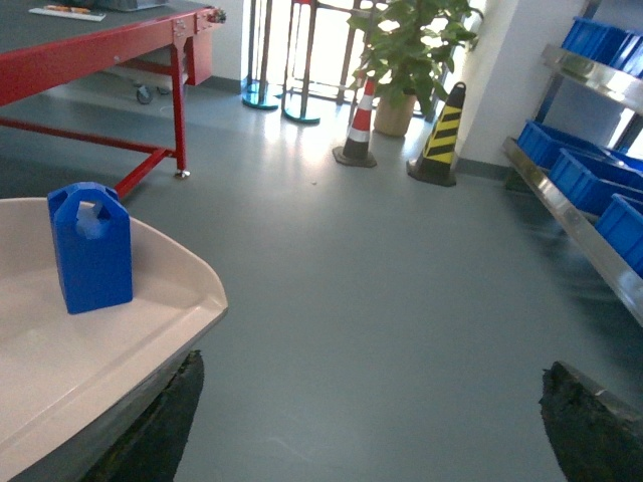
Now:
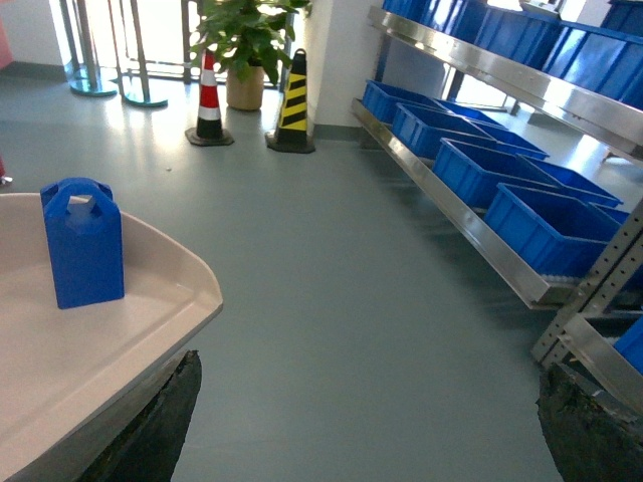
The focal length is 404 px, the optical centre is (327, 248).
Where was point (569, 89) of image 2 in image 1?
out of view
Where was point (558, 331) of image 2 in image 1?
out of view
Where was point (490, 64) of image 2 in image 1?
out of view
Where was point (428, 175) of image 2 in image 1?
[588, 230]
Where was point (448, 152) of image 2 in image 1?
[620, 210]
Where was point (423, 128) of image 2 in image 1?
[590, 179]
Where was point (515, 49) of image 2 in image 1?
out of view
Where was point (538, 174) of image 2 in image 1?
out of view
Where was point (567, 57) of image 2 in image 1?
out of view
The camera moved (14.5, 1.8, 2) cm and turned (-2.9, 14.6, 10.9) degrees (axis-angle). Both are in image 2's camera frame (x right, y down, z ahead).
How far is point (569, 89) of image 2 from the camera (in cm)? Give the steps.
Same point in image 1: out of view, so can't triangulate
Estimated depth ≈ 119.8 cm
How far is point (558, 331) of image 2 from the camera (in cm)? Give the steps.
Same point in image 1: out of view, so can't triangulate
Estimated depth ≈ 146.8 cm
